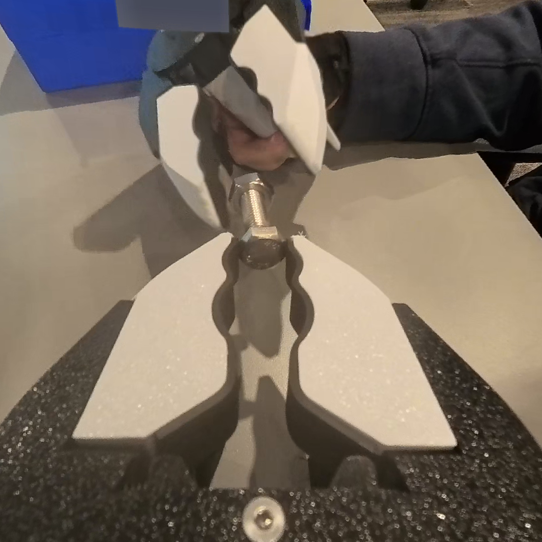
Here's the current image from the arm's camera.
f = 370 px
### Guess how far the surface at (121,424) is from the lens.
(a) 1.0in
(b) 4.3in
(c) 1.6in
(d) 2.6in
d

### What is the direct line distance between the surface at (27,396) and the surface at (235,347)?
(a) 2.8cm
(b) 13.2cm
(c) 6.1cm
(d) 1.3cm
b

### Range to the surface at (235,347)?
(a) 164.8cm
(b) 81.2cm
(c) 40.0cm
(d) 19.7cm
d

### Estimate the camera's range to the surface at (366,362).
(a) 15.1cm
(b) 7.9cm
b

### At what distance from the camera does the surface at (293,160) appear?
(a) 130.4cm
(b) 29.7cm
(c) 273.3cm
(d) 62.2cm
b

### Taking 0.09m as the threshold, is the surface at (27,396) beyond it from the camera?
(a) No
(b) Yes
a

